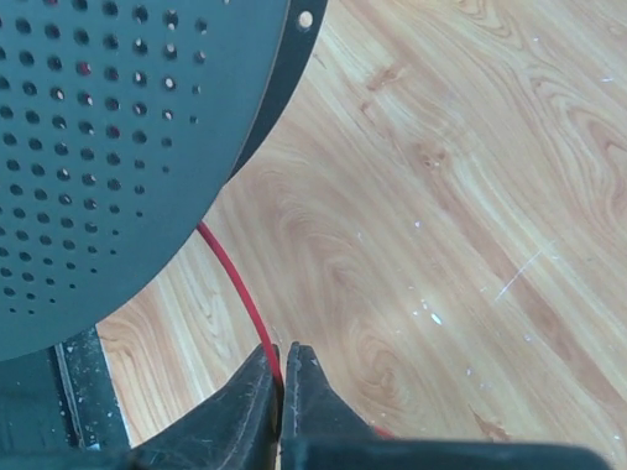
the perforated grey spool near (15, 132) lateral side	Left.
